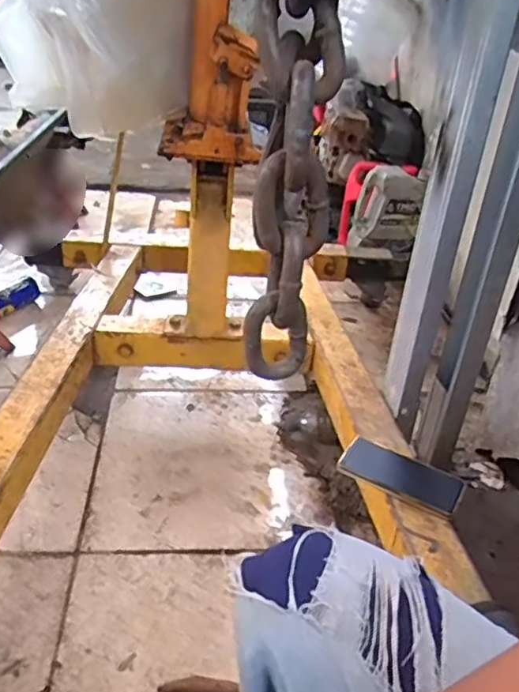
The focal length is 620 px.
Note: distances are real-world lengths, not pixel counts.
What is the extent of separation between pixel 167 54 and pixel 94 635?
80.6 centimetres

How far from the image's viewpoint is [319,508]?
3.436 feet

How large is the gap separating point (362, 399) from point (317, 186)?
30.32 inches

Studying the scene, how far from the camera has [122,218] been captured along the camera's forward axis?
202.6cm

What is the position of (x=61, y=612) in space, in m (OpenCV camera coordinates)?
(-0.269, 0.361, 0.848)

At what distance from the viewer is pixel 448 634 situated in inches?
16.42

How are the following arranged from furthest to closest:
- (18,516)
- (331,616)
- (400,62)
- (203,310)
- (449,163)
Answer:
(400,62)
(203,310)
(18,516)
(449,163)
(331,616)

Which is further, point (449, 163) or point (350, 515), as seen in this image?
point (350, 515)

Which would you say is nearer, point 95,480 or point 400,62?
point 95,480

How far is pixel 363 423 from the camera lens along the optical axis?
3.172ft

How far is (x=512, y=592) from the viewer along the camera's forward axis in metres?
0.843

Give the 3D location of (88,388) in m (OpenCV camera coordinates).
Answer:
(-0.358, 0.088, 1.297)

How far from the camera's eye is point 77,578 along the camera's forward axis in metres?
0.895

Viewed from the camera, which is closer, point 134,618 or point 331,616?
point 331,616

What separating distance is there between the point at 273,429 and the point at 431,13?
1.286 m

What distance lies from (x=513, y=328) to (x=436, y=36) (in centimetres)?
78.4

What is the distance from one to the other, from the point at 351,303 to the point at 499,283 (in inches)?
30.49

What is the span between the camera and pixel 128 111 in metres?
0.909

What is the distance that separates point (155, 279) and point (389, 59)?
3.422ft

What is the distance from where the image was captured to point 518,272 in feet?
4.079

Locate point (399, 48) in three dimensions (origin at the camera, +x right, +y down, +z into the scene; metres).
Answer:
(0.428, -0.912, 1.891)

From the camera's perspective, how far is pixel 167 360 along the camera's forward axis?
1.161 metres

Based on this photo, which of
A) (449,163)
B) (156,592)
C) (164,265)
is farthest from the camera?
(164,265)
